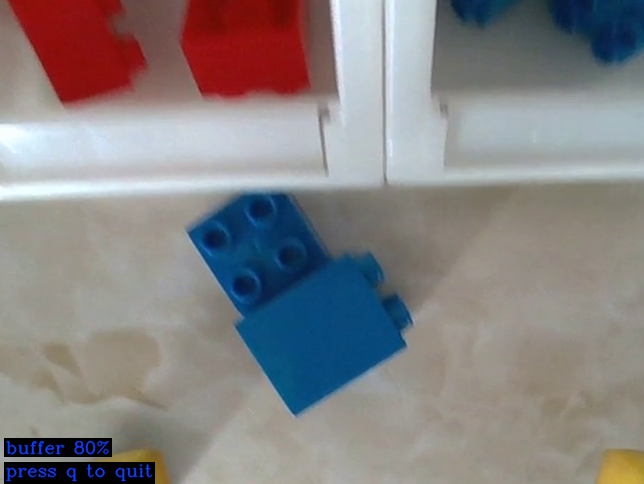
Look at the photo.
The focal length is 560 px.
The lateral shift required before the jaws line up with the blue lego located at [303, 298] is 2.2 centimetres to the left.
